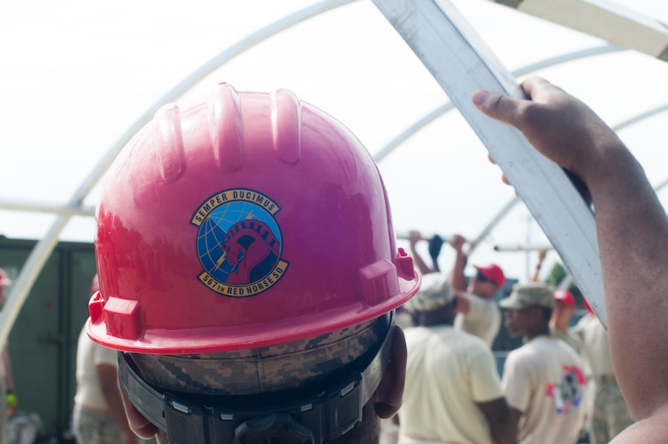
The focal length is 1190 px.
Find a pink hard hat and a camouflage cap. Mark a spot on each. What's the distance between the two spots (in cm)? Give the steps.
Pink hard hat: at (242, 231), depth: about 81.6 cm
Camouflage cap: at (263, 363), depth: about 83.2 cm
Difference in the image plane: about 9.3 cm
Depth difference = 83.2 - 81.6 = 1.6 cm
Distance = sqrt(difference in the image plane^2 + depth difference^2) = sqrt(9.3^2 + 1.6^2) = 9.4 cm
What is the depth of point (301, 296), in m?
0.851
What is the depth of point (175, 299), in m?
0.855
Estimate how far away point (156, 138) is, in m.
0.870
